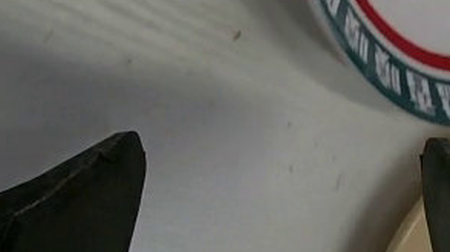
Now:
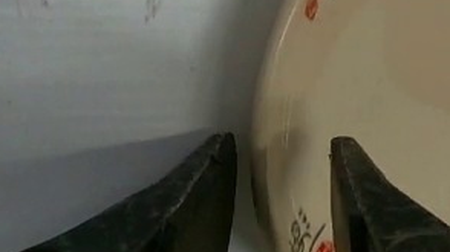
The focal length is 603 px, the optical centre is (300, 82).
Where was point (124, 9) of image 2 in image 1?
[330, 179]
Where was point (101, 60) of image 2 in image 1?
[309, 206]
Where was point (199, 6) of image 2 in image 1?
[365, 187]
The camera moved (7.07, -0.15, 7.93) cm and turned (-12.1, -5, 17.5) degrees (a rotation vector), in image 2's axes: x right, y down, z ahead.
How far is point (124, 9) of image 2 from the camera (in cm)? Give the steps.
Match in image 1: (330, 179)
Lens distortion: small
With the camera's turn undone = (330, 179) rotated by (12.1, 5, -17.5) degrees = (390, 31)
Parallax in x = 390 − 124 = 266 px
Pixels from centre = 390 − 300 = 90 px
Depth = (focal length × move right − pixels from centre × move ahead) / parallax = (603 × 7.07 − 90 × 7.93) / 266 = (4263.21 − 713.7) / 266 = 3549.51 / 266 = 13.3 cm
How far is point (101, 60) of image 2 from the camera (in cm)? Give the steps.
Match in image 1: (309, 206)
Lens distortion: small
With the camera's turn undone = (309, 206) rotated by (12.1, 5, -17.5) degrees = (378, 63)
Parallax in x = 378 − 101 = 277 px
Pixels from centre = 378 − 300 = 78 px
Depth = (focal length × move right − pixels from centre × move ahead) / parallax = (603 × 7.07 − 78 × 7.93) / 277 = (4263.21 − 618.54) / 277 = 3644.67 / 277 = 13.2 cm
